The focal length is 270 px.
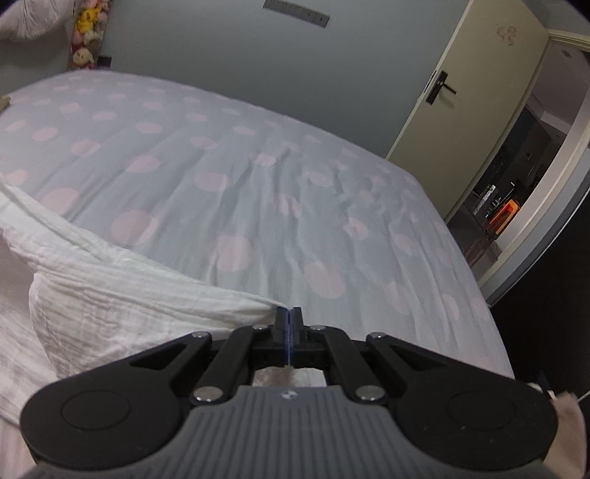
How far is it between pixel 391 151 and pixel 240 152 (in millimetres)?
1371

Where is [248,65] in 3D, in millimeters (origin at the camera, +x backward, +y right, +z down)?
(-1429, -263, -1140)

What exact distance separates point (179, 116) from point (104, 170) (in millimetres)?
351

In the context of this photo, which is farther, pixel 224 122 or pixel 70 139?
pixel 224 122

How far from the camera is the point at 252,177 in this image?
21.74 inches

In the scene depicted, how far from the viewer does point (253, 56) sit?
139.2cm

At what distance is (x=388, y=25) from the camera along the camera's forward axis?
1.180 metres

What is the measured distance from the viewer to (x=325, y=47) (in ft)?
4.383

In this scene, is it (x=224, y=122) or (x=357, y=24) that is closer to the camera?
(x=224, y=122)

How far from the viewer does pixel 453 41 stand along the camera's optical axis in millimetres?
1108

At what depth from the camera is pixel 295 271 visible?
1.332ft

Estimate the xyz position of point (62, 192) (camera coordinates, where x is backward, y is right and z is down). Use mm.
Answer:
(-325, -368, -90)

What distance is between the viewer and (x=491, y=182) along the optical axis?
3.574 meters

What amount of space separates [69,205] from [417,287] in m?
0.630

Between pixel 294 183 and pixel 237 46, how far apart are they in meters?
1.382

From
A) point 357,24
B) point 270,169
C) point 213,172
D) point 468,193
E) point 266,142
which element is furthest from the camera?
point 468,193

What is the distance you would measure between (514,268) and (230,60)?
216.0 cm

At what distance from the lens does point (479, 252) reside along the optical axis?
2.244 meters

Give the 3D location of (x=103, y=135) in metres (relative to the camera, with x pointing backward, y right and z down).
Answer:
(-0.474, -0.418, -0.254)

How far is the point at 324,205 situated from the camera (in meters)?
0.580

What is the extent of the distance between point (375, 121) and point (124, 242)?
1.681 metres

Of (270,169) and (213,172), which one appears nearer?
(213,172)

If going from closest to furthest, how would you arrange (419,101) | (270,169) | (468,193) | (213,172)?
(213,172)
(270,169)
(419,101)
(468,193)
